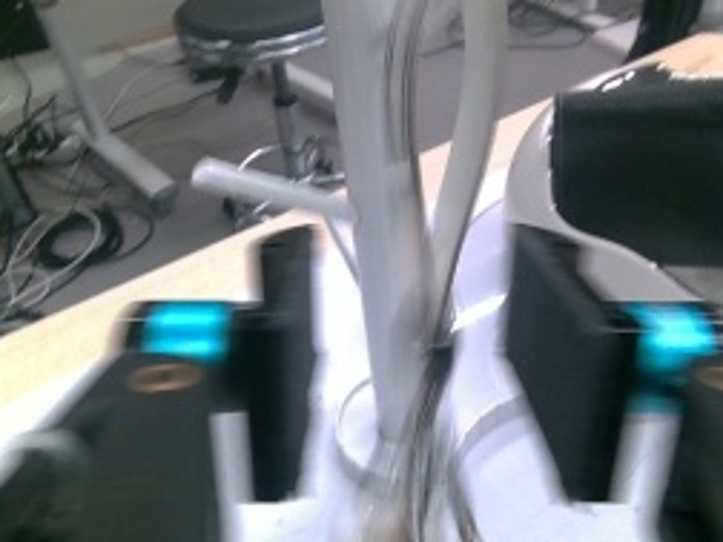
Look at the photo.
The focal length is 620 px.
1. Is the point at column 78, row 371 more distant from the camera than 0.2 metres? Reply YES or NO.
YES
2. Is the point at column 101, row 213 more distant from the camera than 3 metres? Reply YES or NO.
NO
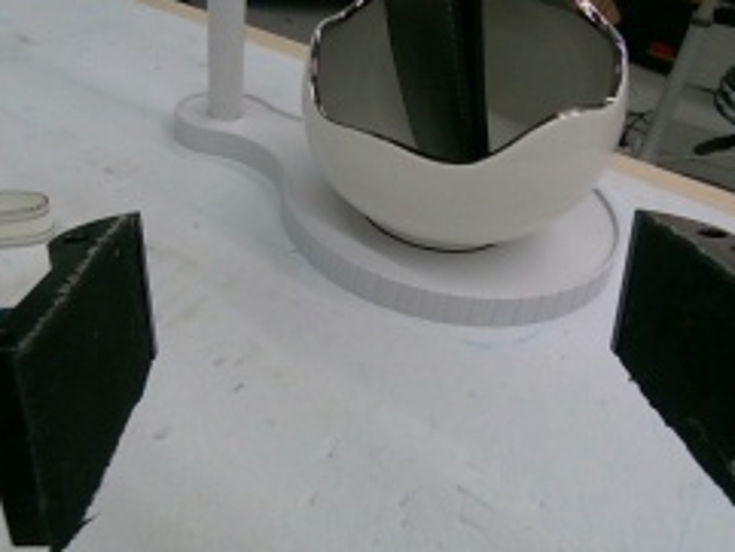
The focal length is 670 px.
3. Is the point at column 157, row 120 more distant from the camera than 0.7 metres? Reply YES or NO.
NO
4. Is the point at column 480, row 297 more distant from the camera than 0.15 metres? Reply YES or NO.
YES
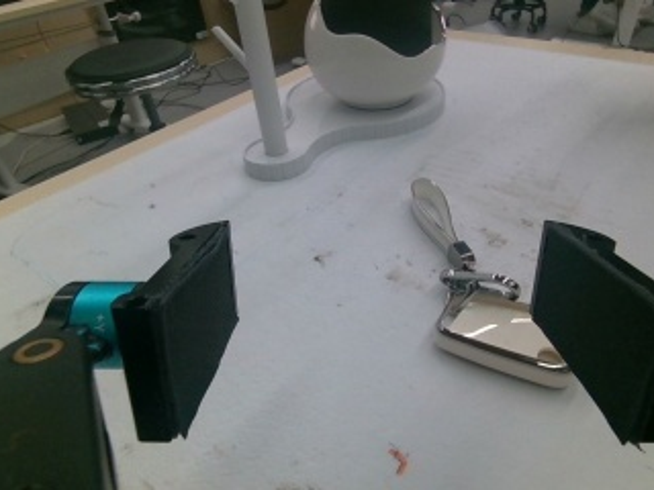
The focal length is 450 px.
5. Is the point at column 538, row 280 more distant from the camera than 0.079 metres? Reply YES or NO.
YES
6. Is the point at column 176, row 109 more distant from the camera than 5 metres? Reply YES or NO.
NO
